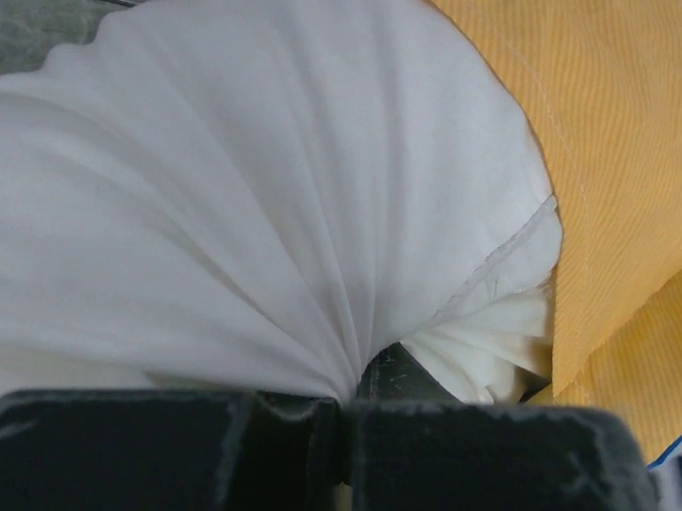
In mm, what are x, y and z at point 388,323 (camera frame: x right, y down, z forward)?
(10, 15, 99)

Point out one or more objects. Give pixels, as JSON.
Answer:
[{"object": "pillow", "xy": [252, 193]}]

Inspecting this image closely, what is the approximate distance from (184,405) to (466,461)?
0.82 inches

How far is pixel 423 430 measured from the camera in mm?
32

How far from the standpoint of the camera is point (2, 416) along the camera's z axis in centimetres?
3.6

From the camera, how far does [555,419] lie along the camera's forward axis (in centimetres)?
3.2

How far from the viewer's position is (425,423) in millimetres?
33

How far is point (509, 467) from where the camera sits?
0.030 metres

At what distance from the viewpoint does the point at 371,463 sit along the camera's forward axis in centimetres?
3.1

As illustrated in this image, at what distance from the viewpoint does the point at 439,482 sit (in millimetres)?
30

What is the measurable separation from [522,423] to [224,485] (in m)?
0.021

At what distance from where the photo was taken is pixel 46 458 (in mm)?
33

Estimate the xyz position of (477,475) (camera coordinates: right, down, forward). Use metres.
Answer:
(0.009, 0.015, 0.030)
